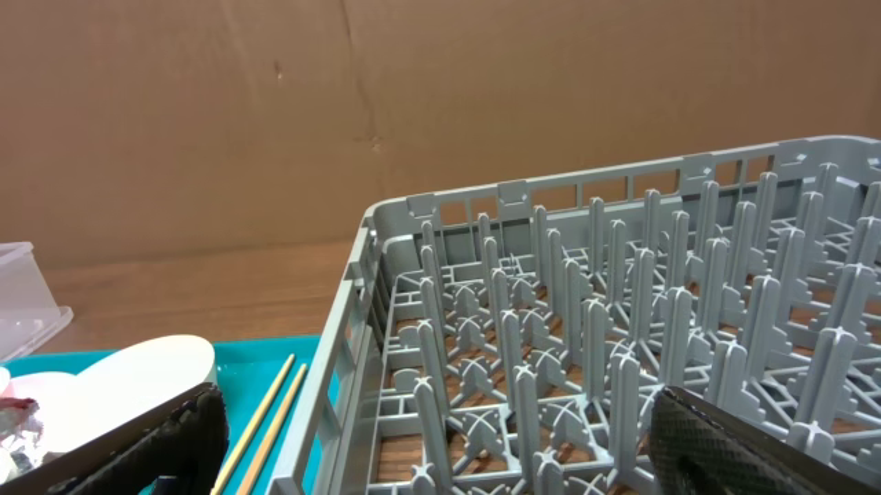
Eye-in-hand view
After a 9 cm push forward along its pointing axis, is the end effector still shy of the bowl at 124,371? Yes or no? Yes
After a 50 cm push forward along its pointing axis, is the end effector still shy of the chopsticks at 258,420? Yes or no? No
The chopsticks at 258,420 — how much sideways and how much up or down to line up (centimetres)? Left 13.9 cm / down 19.5 cm
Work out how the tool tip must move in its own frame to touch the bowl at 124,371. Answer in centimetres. Left 25.3 cm / down 17.0 cm / forward 20.8 cm
